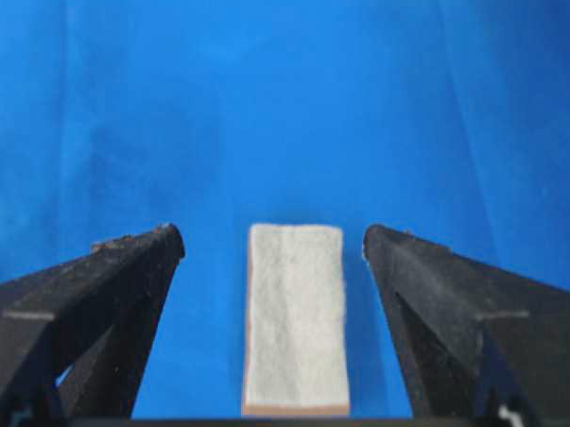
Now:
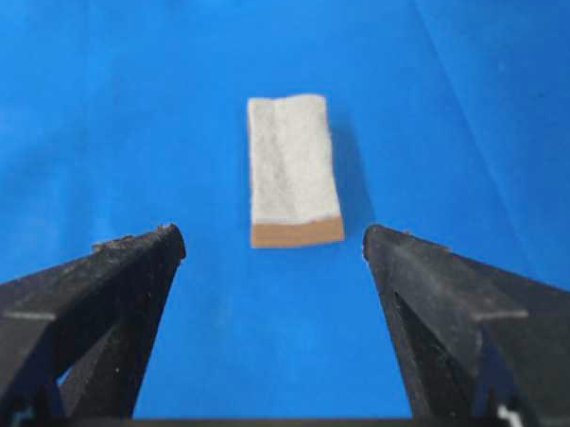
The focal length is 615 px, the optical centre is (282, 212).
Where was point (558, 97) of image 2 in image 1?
out of view
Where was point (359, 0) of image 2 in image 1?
[388, 75]
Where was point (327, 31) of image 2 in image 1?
[348, 115]
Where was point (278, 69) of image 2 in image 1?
[288, 163]
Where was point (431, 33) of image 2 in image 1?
[467, 132]
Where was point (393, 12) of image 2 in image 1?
[426, 97]
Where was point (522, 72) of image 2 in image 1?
[565, 199]
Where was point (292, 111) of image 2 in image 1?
[302, 246]
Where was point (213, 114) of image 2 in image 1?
[208, 219]
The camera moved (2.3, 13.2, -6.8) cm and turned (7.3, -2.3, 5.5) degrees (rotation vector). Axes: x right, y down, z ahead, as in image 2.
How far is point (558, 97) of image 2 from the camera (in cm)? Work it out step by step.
Match in image 1: out of view, so can't triangulate
Estimated depth ≈ 45.2 cm
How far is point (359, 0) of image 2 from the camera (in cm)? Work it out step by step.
Match in image 1: (388, 75)
Lens distortion: small
Without the rotation = (388, 75) rotated by (-7.3, 2.3, -5.5) degrees = (401, 144)
Parallax in y = 144 - 0 = 144 px
Pixels from centre = 144 - 212 = -68 px
Depth = (focal length × move down - pixels from centre × move ahead) / parallax = (615 × 13.2 - (-68) × (-6.8)) / 144 = (8118 - 462.4) / 144 = 7655.6 / 144 = 53.2 cm
